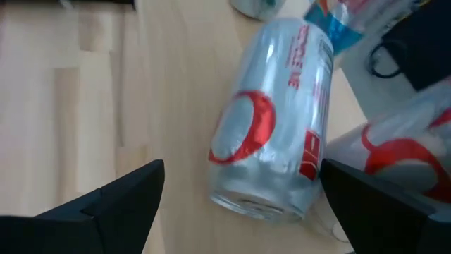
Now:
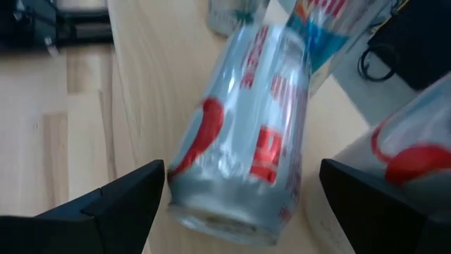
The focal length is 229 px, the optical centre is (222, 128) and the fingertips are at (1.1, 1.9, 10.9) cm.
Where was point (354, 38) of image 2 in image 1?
[369, 35]
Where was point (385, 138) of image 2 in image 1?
[374, 133]
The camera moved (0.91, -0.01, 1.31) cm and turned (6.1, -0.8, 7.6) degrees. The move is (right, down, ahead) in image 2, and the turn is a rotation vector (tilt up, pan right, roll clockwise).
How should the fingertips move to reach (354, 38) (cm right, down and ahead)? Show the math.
In image 1: (369, 35)
Lens distortion: small
With the camera's turn undone = (369, 35) rotated by (-6.1, 0.8, -7.6) degrees = (356, 44)
Disparity in y = 44 - 38 = 6 px, too small to triangulate
Depth ≈ 15.8 cm
Right of the camera = (x - centre x) × depth / focal length = (354 - 222) × 15.8 / 229 = 9.1 cm
Down from the camera = (y - centre y) × depth / focal length = (38 - 128) × 15.8 / 229 = -6.2 cm
From the fingertips = (right, down, depth) - fingertips = (9.1, -6.2, 15.8) - (1.1, 1.9, 10.9) = (8.0, -8.1, 4.9) cm
Would the fingertips close on that exact spot? no
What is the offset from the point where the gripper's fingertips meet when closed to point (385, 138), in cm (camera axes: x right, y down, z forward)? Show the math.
In image 1: (374, 133)
Lens distortion: small
With the camera's turn undone = (374, 133) rotated by (-6.1, 0.8, -7.6) degrees = (380, 137)
Disparity in x = 380 - 385 = -5 px, too small to triangulate
Depth ≈ 9.2 cm
Right of the camera = (x - centre x) × depth / focal length = (385 - 222) × 9.2 / 229 = 6.5 cm
Down from the camera = (y - centre y) × depth / focal length = (138 - 128) × 9.2 / 229 = 0.4 cm
From the fingertips = (right, down, depth) - fingertips = (6.5, 0.4, 9.2) - (1.1, 1.9, 10.9) = (5.4, -1.5, -1.7) cm
Would the fingertips close on that exact spot? no
